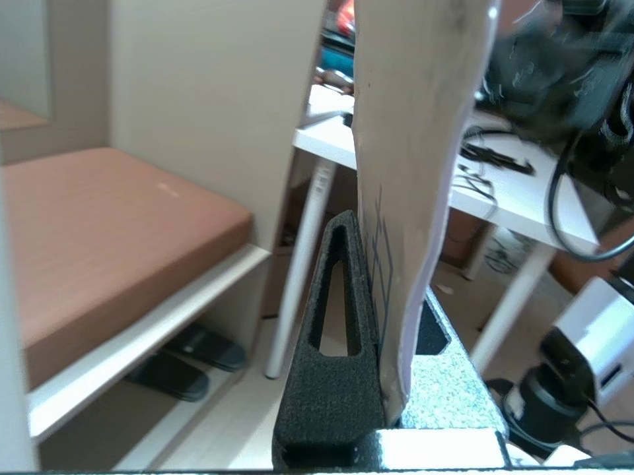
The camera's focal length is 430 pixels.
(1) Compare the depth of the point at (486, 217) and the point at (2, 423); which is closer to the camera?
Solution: Looks like the point at (2, 423).
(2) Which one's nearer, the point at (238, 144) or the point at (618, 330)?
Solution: The point at (618, 330) sits closer.
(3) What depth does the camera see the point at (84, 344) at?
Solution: That's 624 millimetres.
